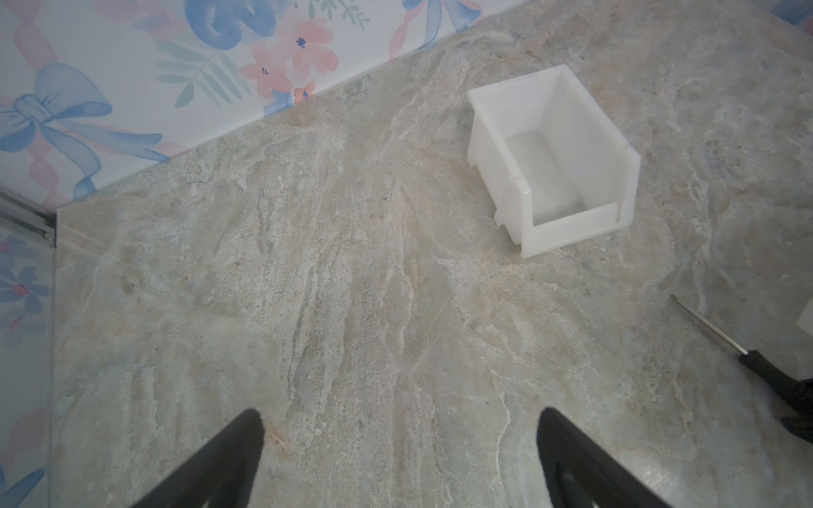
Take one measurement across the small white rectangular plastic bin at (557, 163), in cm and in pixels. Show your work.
Actual size ~ 18.4 cm
Edge pixels: (528, 75), (579, 241)
Size in the image = sqrt((579 - 528)**2 + (241 - 75)**2) = 174 px
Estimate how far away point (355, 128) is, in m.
0.414
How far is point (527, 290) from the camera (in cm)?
30.1
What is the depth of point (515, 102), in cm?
33.9
